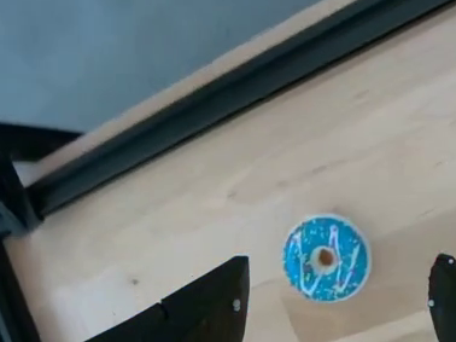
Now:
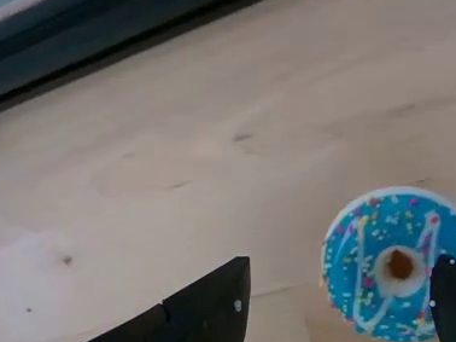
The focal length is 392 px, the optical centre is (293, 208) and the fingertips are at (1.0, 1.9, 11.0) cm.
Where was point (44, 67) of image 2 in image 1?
[121, 166]
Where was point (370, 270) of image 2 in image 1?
[307, 261]
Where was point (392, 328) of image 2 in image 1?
[322, 291]
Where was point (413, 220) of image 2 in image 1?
[324, 231]
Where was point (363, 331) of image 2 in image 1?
[308, 297]
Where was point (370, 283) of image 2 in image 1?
[307, 268]
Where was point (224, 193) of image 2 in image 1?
[225, 228]
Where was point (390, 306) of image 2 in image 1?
[320, 280]
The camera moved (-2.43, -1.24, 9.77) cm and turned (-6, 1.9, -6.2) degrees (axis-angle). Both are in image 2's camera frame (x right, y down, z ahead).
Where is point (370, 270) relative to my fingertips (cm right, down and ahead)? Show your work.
Match in image 1: (307, 261)
Lens distortion: small
Without the rotation = (307, 261) rotated by (6, -1.9, 6.2) degrees = (290, 220)
Shift in x = 290 - 370 = -80 px
Pixels from centre = 290 - 293 = -3 px
Depth = (focal length · move right - pixels from centre · move ahead) / shift = (392 · (-2.43) - (-3) · 9.77) / (-80) = (-952.56 - (-29.31)) / (-80) = -923.25 / (-80) = 11.5 cm
Right of the camera = (x - centre x) · depth / focal length = (370 - 293) · 11.5 / 392 = 2.3 cm
Down from the camera = (y - centre y) · depth / focal length = (270 - 208) · 11.5 / 392 = 1.8 cm
Offset = (right, down, depth) - fingertips = (2.3, 1.8, 11.5) - (1.0, 1.9, 11.0) = (1.3, -0.1, 0.5) cm
If I closed now, would that point be between the fingertips? maybe
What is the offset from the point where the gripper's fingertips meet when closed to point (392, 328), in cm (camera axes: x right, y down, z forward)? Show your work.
Match in image 1: (322, 291)
Lens distortion: small
Without the rotation = (322, 291) rotated by (6, -1.9, 6.2) degrees = (302, 251)
Shift in x = 302 - 392 = -90 px
Pixels from centre = 302 - 293 = 9 px
Depth = (focal length · move right - pixels from centre · move ahead) / shift = (392 · (-2.43) - 9 · 9.77) / (-90) = (-952.56 - 87.93) / (-90) = -1040.49 / (-90) = 11.6 cm
Right of the camera = (x - centre x) · depth / focal length = (392 - 293) · 11.6 / 392 = 2.9 cm
Down from the camera = (y - centre y) · depth / focal length = (328 - 208) · 11.6 / 392 = 3.6 cm
Offset = (right, down, depth) - fingertips = (2.9, 3.6, 11.6) - (1.0, 1.9, 11.0) = (1.9, 1.7, 0.6) cm
If I closed now, would that point be between the fingertips? maybe
